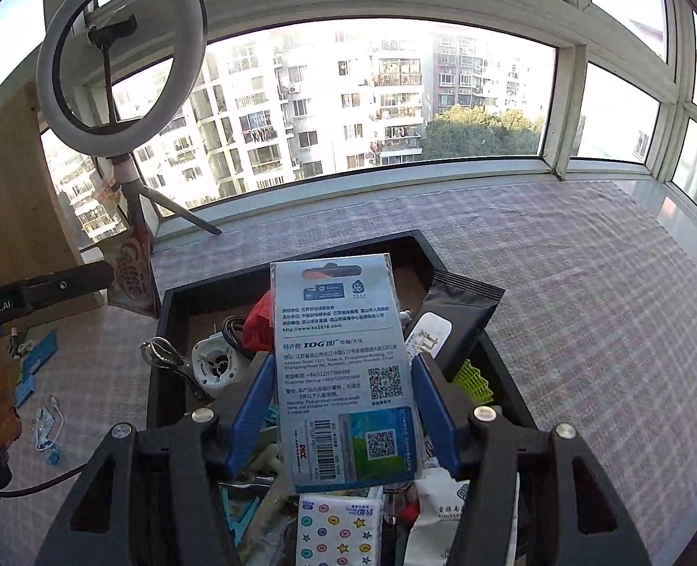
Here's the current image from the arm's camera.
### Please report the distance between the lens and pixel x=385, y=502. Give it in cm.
16.5

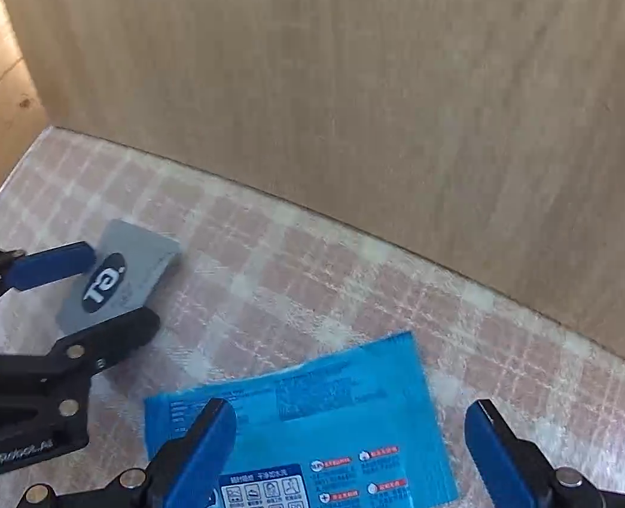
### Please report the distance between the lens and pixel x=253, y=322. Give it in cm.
16.6

